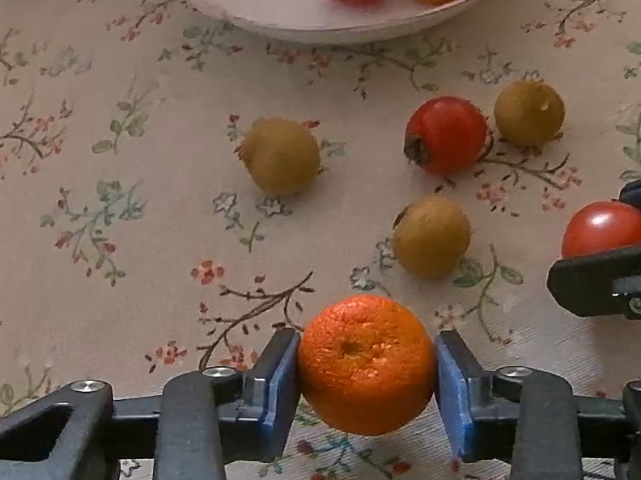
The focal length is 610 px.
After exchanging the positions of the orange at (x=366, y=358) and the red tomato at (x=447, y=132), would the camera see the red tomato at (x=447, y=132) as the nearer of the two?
yes
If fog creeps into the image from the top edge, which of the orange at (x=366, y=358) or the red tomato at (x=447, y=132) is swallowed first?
the red tomato
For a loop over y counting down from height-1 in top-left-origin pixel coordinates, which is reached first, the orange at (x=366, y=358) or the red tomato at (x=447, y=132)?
the orange
